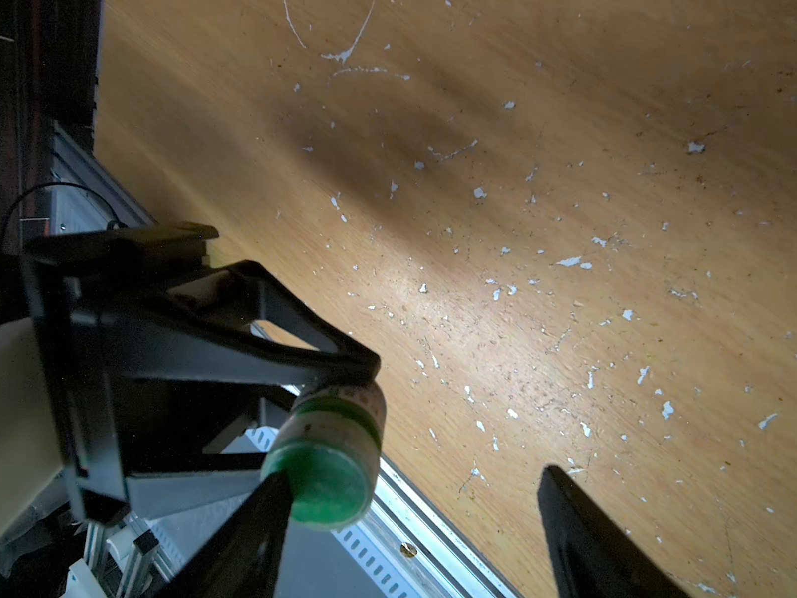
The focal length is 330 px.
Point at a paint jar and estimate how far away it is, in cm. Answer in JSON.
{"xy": [326, 447], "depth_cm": 9.1}
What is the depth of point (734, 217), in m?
0.176
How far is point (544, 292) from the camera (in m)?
0.226
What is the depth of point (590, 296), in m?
0.215
